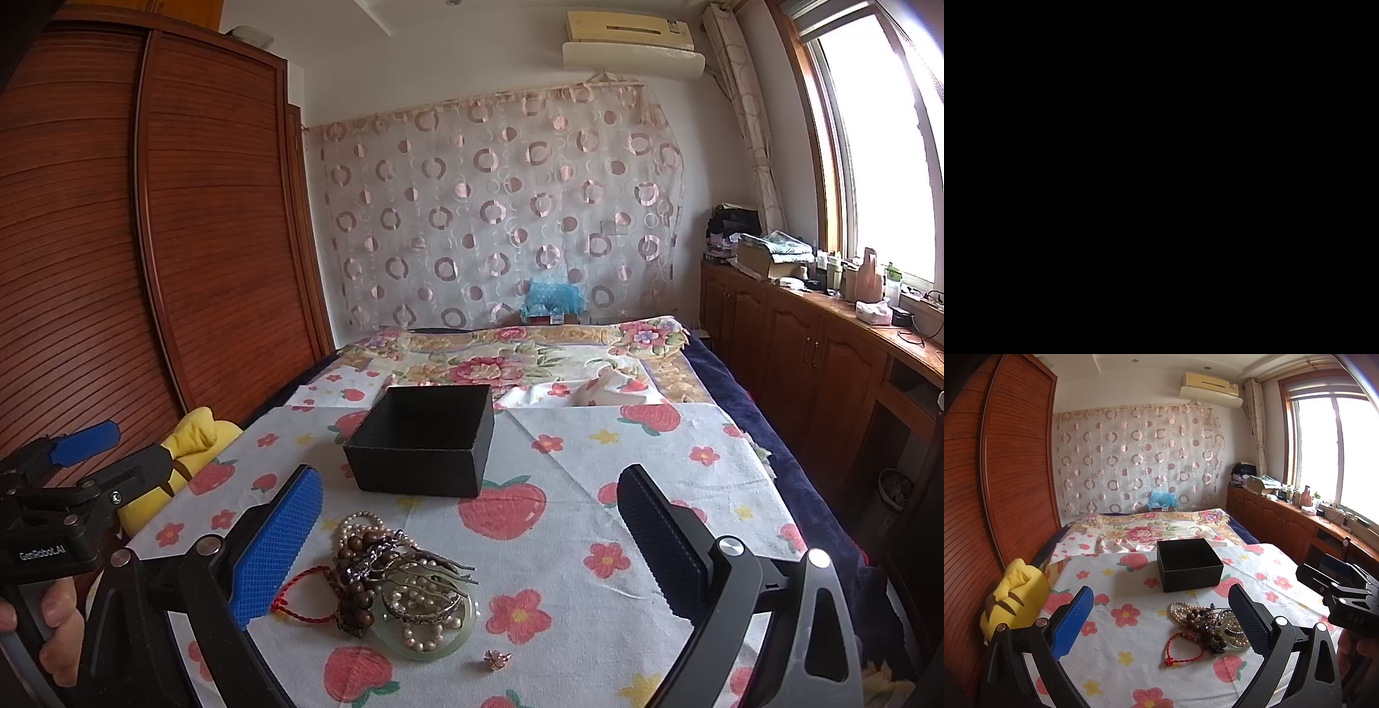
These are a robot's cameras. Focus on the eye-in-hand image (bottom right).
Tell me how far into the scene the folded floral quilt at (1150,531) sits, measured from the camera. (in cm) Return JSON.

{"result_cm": 129.9}

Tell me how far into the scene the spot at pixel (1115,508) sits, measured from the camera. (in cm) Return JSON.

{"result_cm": 218.3}

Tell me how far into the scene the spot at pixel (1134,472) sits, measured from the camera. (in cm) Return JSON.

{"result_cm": 202.3}

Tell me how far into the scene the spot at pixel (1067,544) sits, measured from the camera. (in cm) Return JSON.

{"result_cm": 94.1}

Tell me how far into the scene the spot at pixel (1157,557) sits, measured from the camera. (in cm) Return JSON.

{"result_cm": 40.3}

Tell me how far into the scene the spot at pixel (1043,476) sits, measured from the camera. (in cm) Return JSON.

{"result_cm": 94.8}

